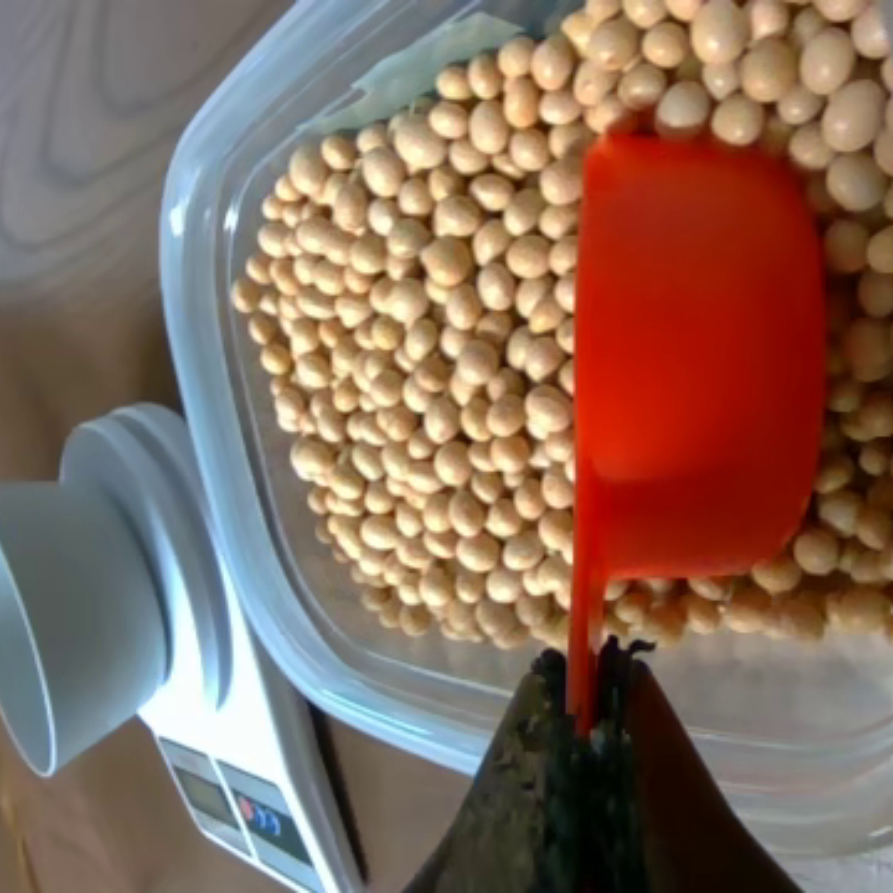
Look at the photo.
How much should the end effector move right or left, up or down, and forward or back to get to the red scoop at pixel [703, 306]?
a. 1.7 cm to the right; 4.5 cm down; 2.5 cm forward
b. 1.7 cm to the right; 4.5 cm up; 2.5 cm forward
b.
How far are the pincers' tips from the white digital scale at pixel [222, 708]?
a. 29.6 cm
b. 14.7 cm
c. 10.4 cm
d. 20.9 cm
a.
